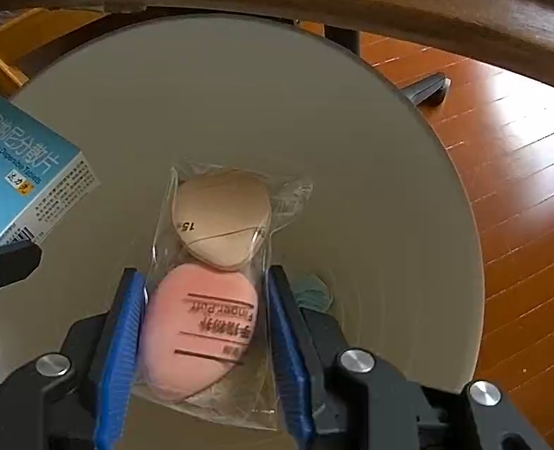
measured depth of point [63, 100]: 21 cm.
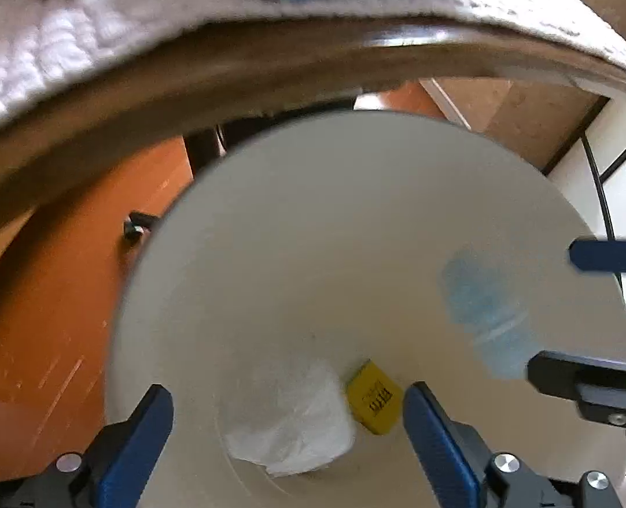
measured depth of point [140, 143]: 7 cm.
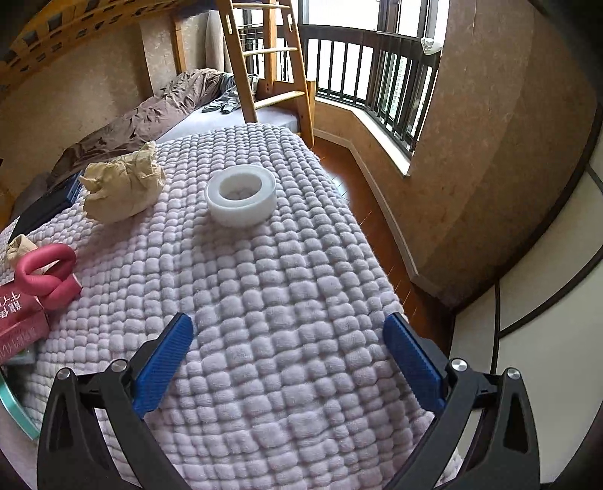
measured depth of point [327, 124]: 168 cm.
